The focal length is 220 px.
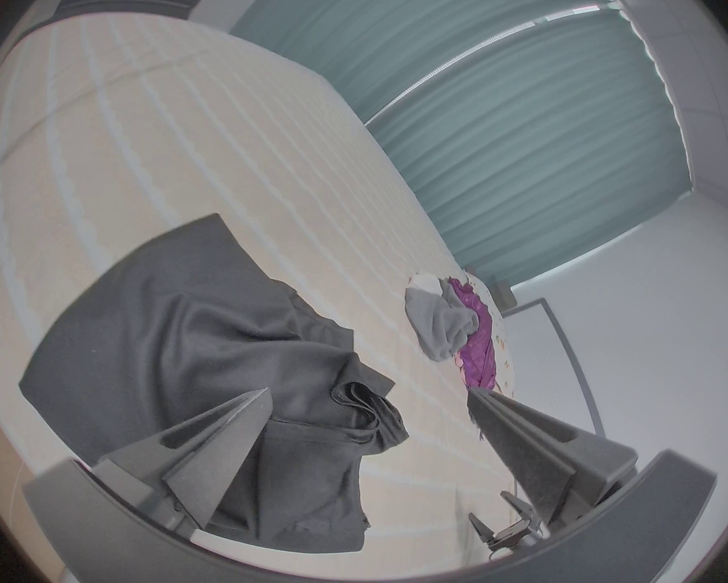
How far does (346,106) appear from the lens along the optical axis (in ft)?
3.073

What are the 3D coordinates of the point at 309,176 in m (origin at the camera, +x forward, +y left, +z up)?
(0.364, 0.102, 0.211)

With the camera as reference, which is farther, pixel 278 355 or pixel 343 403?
pixel 343 403

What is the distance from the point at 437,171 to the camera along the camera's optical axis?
1.343m

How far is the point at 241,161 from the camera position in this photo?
0.813 ft

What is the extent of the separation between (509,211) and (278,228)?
1664mm

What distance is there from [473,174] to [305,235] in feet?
4.852

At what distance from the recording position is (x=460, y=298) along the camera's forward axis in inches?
22.21

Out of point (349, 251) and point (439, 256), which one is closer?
point (349, 251)

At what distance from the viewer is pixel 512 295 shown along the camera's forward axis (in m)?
1.499

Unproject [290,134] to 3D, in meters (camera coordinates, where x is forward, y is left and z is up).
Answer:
(0.371, 0.154, 0.321)

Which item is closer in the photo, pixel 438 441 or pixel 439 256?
pixel 438 441

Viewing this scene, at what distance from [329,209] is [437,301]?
305 mm

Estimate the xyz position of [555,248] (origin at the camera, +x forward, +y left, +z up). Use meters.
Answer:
(1.343, -1.538, 0.338)

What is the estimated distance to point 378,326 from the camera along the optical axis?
351 mm

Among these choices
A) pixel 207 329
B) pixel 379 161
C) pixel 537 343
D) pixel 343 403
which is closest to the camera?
pixel 207 329

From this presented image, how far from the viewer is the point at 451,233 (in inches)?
61.88

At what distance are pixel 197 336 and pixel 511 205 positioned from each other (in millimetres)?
1787

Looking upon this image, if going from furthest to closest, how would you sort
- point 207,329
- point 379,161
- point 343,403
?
point 379,161, point 343,403, point 207,329

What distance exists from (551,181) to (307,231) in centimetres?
173.2

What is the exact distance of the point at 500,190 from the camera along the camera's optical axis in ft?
4.157

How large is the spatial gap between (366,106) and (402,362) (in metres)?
1.619

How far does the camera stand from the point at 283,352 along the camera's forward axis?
0.596 ft
